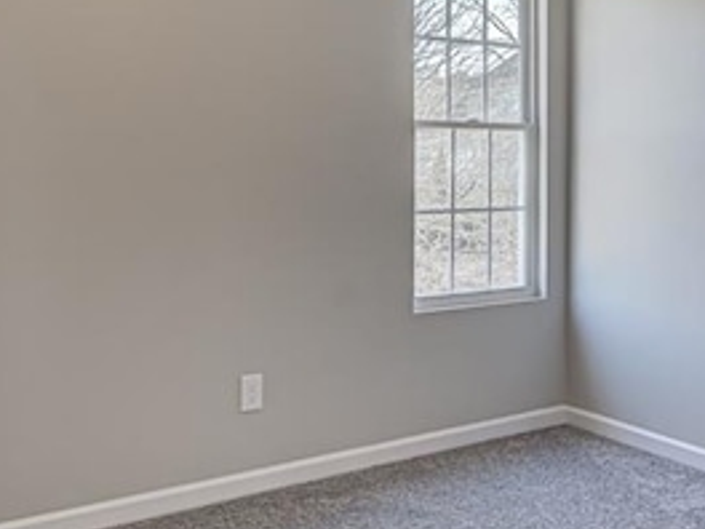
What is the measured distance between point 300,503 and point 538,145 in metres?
1.81

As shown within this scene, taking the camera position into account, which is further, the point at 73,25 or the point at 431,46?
the point at 431,46

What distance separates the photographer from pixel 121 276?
10.5ft

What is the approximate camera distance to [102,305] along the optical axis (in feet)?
10.5

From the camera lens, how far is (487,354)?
405 centimetres

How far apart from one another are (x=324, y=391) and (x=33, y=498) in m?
1.03

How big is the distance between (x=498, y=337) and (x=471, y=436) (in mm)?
415

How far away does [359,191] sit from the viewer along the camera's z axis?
365cm

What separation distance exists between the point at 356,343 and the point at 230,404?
53cm

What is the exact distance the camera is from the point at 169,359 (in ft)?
10.9

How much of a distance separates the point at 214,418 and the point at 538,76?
1973 millimetres

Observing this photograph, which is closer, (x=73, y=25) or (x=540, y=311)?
(x=73, y=25)

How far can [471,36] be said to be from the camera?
396cm

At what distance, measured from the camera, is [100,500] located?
10.7 ft

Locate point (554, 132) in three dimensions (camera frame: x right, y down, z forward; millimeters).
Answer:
(891, -583, 4148)

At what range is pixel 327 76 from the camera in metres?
3.53

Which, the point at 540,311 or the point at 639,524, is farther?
the point at 540,311

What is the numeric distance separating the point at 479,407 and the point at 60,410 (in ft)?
5.55

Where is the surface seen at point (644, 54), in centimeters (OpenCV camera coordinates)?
(119, -85, 376)

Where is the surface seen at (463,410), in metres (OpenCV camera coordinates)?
(0.46, 0.59, 4.01)

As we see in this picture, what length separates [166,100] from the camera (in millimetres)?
3214
